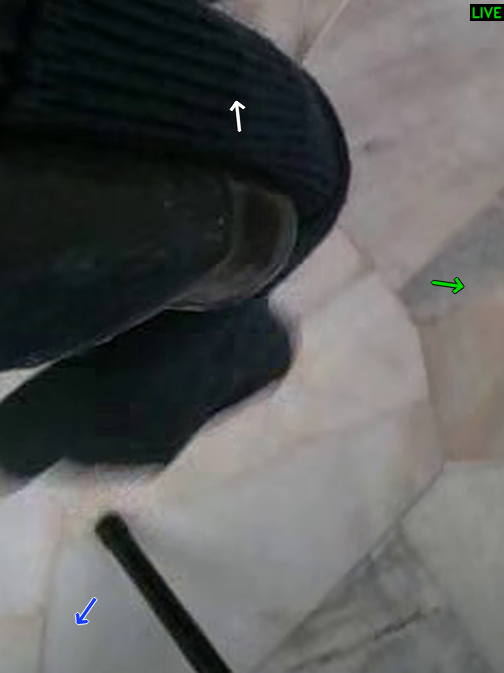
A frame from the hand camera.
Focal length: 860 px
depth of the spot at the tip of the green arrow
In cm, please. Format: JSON {"estimate_cm": 89.7}
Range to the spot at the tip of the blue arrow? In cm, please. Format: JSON {"estimate_cm": 76.3}
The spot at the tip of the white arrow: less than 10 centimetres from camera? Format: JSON {"estimate": true}
